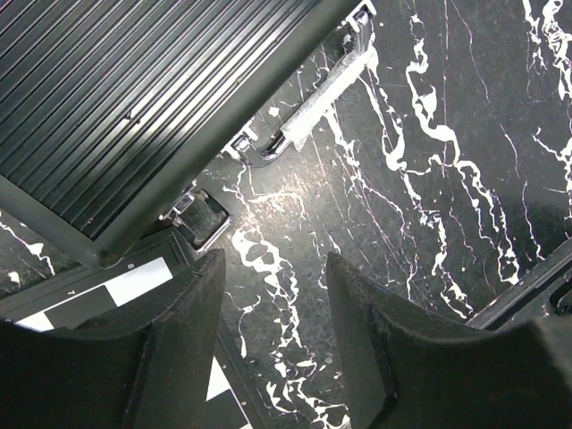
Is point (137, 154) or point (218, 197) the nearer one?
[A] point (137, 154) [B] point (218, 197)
A
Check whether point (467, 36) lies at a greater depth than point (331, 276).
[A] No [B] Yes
B
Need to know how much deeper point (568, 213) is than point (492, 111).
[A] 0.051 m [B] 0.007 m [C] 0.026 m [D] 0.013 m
A
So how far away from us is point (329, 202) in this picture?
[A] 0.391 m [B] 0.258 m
B
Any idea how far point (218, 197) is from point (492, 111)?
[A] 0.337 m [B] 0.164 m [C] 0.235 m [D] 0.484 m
C
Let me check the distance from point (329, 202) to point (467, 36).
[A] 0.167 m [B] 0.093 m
A
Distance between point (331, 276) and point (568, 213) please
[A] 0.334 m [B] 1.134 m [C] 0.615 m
A
